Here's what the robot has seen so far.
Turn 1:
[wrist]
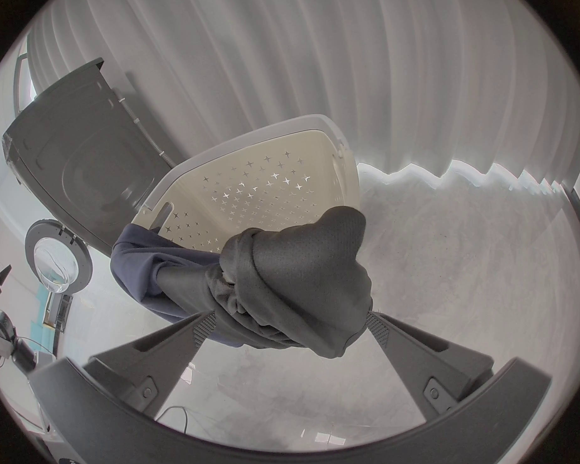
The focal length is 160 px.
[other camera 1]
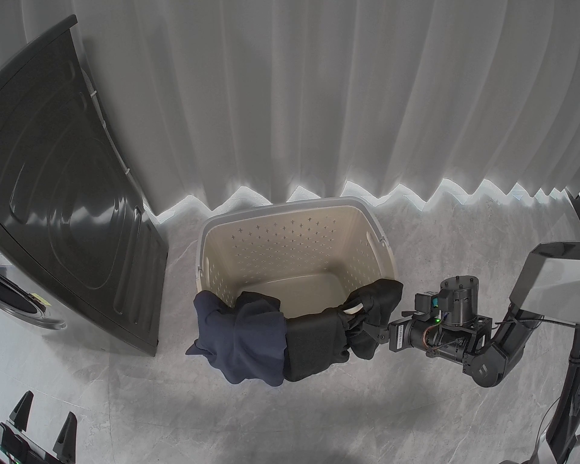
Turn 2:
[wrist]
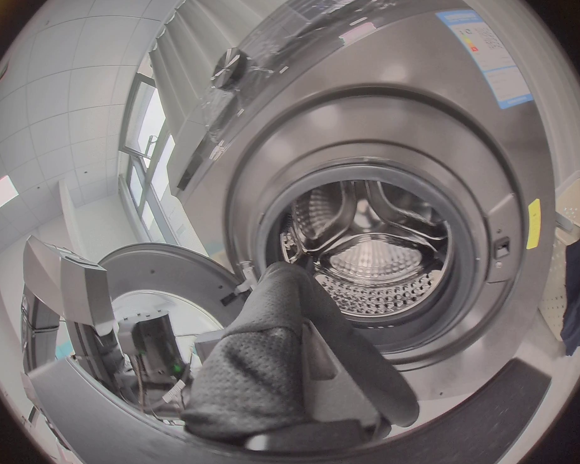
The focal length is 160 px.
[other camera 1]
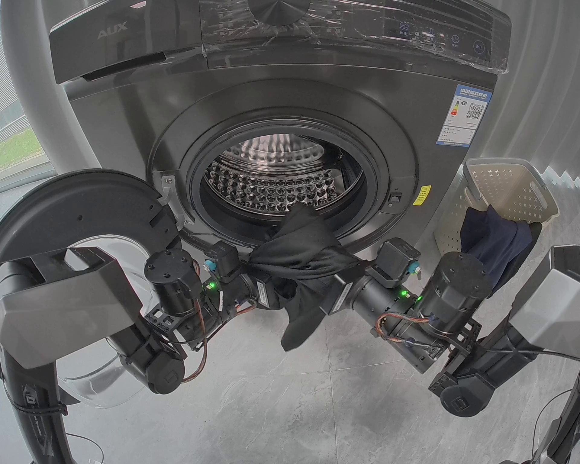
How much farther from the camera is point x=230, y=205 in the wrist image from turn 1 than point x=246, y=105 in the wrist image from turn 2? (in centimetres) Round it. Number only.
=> 24
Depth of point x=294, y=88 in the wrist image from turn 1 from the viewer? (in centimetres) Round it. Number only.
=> 40
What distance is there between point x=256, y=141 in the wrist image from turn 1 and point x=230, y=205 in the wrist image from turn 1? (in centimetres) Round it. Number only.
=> 19
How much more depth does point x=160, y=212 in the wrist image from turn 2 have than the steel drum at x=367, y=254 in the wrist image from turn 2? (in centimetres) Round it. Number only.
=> 162
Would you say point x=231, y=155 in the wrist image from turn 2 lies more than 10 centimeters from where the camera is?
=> Yes
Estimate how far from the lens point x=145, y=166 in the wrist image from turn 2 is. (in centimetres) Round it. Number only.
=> 186
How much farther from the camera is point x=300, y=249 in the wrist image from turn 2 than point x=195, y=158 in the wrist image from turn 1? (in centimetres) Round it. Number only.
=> 28
